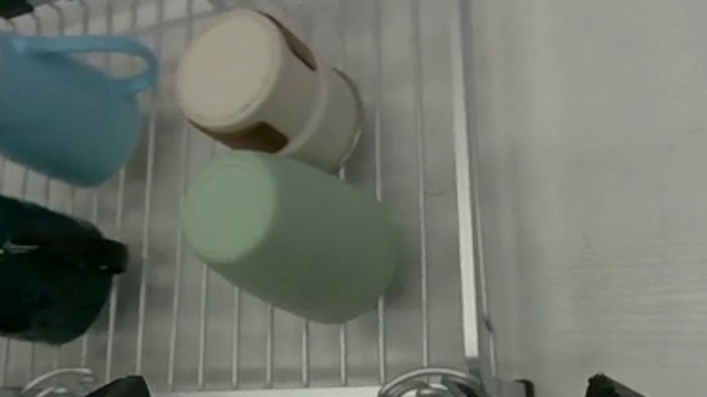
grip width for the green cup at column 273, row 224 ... 65 mm
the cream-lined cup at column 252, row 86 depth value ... 357 mm
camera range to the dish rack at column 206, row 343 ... 496 mm
